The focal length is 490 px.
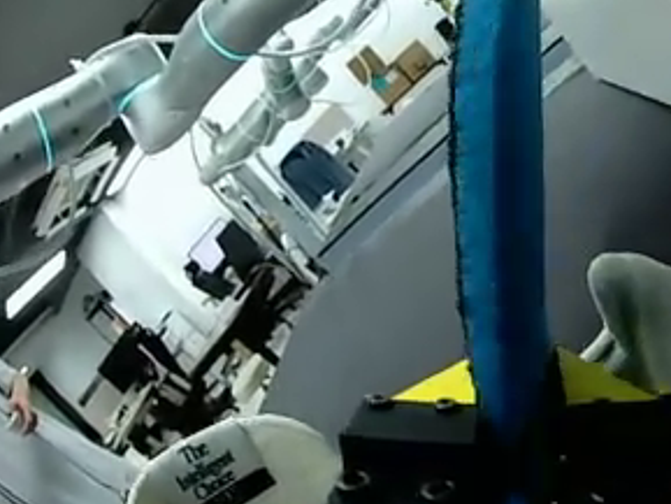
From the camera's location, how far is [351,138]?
4.531 meters

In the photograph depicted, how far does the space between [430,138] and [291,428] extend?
113.7 cm

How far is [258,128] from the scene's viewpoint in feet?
5.968

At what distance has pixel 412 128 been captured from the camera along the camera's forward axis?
1592 mm

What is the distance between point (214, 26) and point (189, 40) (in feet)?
0.183

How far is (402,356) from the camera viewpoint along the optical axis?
460 millimetres

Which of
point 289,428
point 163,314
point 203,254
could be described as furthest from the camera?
point 163,314

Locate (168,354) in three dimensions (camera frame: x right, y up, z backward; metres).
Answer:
(-1.576, -0.932, -4.219)

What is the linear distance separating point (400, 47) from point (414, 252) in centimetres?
395.2

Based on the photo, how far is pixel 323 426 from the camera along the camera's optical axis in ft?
1.646

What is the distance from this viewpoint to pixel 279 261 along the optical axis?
223.3 centimetres

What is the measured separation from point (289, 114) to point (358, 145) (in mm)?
2809

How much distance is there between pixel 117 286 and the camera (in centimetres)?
602.0

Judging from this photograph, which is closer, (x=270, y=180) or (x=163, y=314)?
(x=270, y=180)

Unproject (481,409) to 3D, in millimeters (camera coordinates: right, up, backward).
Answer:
(24, -29, -82)

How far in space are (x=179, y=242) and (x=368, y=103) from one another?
112.18 inches

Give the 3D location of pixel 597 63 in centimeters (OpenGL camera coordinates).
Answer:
(28.5, 21.1, -45.7)

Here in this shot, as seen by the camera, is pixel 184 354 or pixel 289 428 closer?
pixel 289 428

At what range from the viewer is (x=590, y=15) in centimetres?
34.2

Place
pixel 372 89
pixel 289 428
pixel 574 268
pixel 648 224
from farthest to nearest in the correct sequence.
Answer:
pixel 372 89
pixel 574 268
pixel 648 224
pixel 289 428

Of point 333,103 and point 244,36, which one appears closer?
point 244,36

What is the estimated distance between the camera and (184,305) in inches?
234.63

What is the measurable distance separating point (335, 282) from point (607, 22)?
684mm
